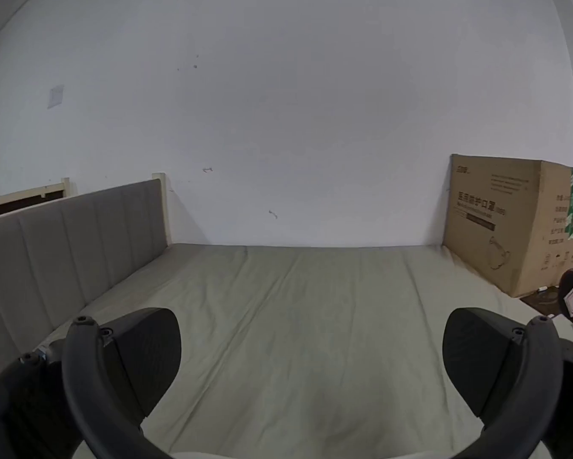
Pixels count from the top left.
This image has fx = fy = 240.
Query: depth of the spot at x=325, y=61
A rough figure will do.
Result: Approx. 0.94 metres.
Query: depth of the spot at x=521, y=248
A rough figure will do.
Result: Approx. 0.57 metres.
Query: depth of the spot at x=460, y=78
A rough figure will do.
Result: Approx. 0.87 metres.
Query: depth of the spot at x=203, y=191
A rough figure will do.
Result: Approx. 1.18 metres.
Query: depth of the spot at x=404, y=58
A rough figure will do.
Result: Approx. 0.89 metres.
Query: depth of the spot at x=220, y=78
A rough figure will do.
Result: Approx. 1.01 metres.
